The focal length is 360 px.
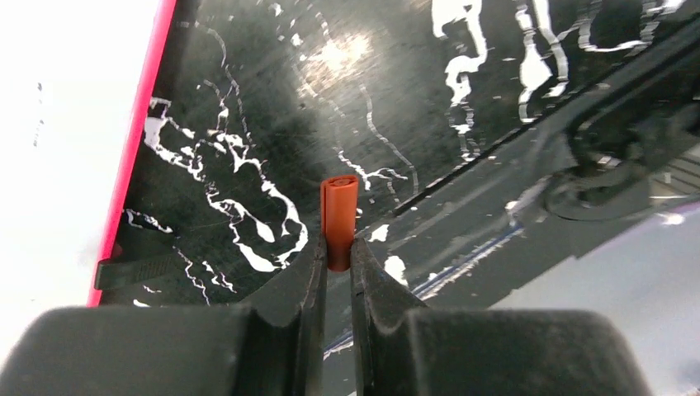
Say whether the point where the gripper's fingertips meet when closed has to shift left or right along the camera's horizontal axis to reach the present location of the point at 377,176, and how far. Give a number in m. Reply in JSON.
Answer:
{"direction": "right", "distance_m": 0.021}

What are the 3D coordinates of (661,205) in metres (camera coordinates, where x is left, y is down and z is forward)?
(-0.233, 0.003, 0.258)

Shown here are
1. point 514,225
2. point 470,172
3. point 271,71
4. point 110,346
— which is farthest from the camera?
point 514,225

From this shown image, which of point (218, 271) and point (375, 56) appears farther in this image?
point (218, 271)

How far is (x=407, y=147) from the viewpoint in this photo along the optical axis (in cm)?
18.7

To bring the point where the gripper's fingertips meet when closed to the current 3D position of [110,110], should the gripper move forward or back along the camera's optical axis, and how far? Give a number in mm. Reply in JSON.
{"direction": "back", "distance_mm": 32}

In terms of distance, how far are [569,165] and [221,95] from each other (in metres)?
0.206

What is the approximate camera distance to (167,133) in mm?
156

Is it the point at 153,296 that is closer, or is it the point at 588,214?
the point at 153,296

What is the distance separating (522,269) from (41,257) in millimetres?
272

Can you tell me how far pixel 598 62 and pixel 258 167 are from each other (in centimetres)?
18.9

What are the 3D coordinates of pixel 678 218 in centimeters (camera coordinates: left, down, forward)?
(-25.9, 1.3, 27.2)

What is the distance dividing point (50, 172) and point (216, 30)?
79 millimetres

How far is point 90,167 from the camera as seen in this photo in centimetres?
12.2

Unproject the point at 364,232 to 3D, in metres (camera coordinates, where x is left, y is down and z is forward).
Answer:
(-0.012, 0.018, 0.208)

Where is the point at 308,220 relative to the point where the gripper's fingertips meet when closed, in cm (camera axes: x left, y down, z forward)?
(1.7, -0.7, 4.5)

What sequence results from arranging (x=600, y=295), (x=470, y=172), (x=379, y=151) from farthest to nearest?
(x=600, y=295) > (x=470, y=172) > (x=379, y=151)

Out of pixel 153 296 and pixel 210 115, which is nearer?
pixel 210 115

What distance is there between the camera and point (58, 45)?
94 mm

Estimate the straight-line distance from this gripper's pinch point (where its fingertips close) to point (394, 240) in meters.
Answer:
0.076

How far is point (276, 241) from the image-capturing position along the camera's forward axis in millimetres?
196

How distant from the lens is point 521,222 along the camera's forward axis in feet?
0.768

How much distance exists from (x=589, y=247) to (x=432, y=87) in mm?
189

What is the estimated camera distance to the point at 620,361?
0.035m

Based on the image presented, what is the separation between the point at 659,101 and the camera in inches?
8.14

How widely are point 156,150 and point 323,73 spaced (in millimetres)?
82

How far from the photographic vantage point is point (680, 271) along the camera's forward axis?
1.021 feet
